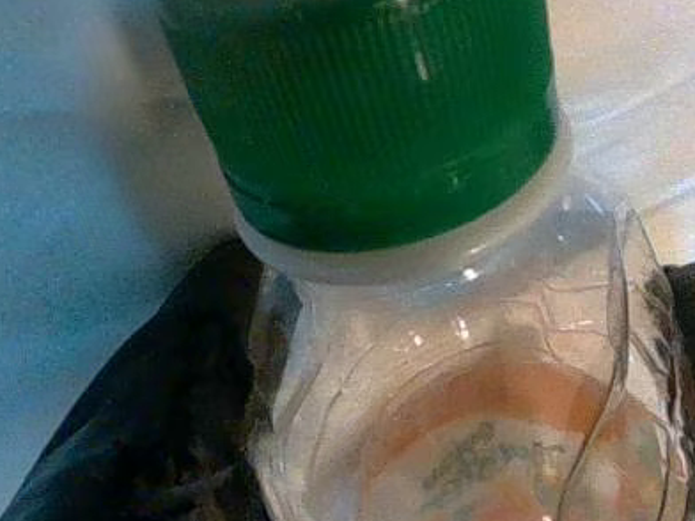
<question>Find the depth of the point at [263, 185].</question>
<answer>~63 mm.</answer>
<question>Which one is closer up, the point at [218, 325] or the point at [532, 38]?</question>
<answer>The point at [532, 38].</answer>
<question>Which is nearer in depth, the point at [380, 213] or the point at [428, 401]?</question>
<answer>The point at [380, 213].</answer>
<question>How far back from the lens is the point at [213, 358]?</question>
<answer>~77 mm.</answer>
